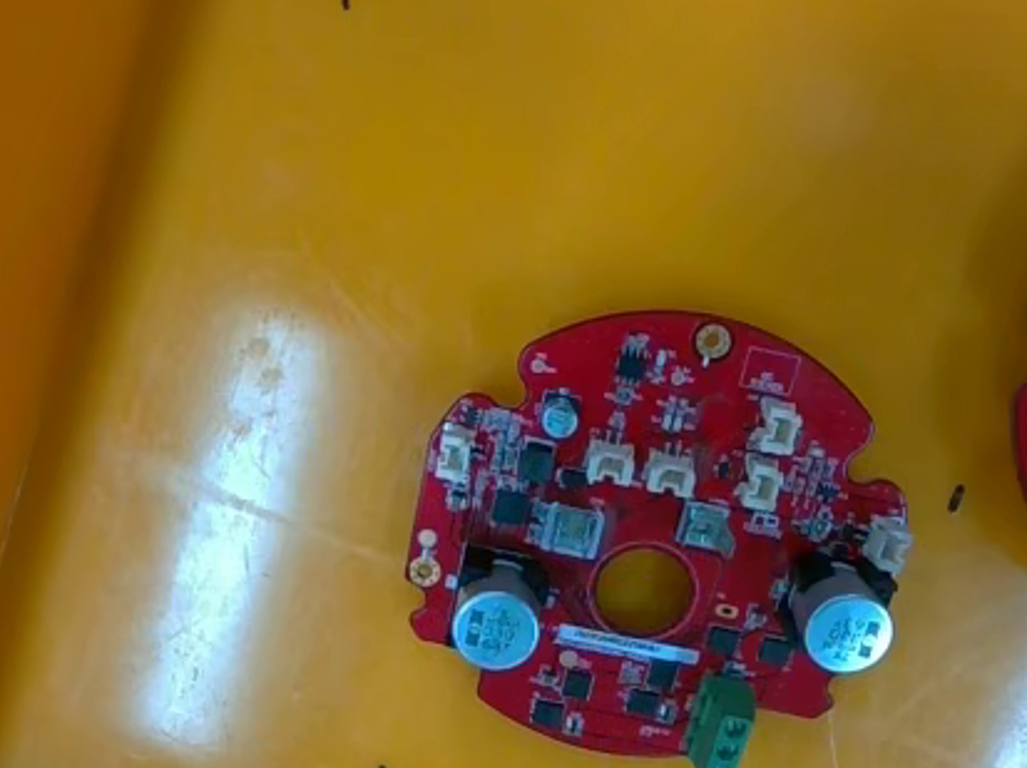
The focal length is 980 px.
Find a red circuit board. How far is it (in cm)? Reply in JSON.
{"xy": [655, 384], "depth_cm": 17.5}
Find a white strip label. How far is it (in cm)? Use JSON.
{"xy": [578, 637], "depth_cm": 19.2}
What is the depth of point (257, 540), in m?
0.196
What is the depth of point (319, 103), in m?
0.181
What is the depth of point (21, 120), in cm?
16.1
